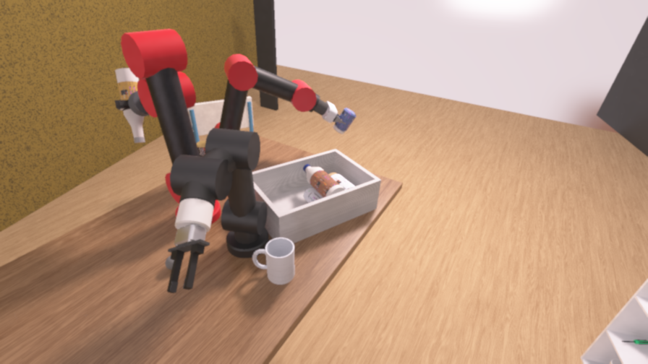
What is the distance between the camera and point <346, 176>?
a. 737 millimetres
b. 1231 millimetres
b. 1231 millimetres
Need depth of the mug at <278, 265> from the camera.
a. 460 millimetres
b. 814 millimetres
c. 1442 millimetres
b. 814 millimetres
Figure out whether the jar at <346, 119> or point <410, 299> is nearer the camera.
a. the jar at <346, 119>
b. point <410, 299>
a. the jar at <346, 119>
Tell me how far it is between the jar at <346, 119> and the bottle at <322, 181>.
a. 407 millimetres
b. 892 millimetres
a. 407 millimetres
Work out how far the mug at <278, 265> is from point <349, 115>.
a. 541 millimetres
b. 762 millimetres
b. 762 millimetres
